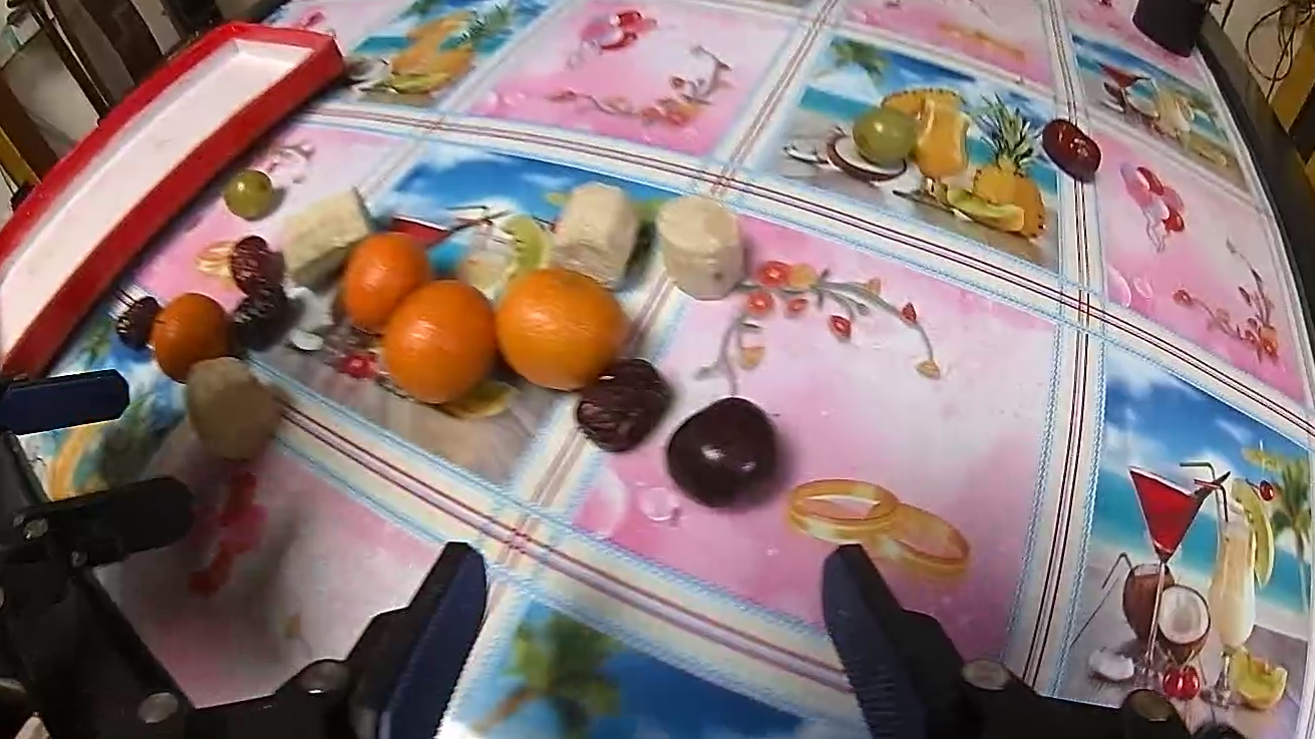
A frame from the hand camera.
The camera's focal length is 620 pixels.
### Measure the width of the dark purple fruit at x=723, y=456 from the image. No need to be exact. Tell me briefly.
3 centimeters or so.

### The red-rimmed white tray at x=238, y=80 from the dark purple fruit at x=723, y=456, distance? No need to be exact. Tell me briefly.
Estimated: 44 centimeters.

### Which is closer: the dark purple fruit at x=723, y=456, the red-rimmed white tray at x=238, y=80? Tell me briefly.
That's the dark purple fruit.

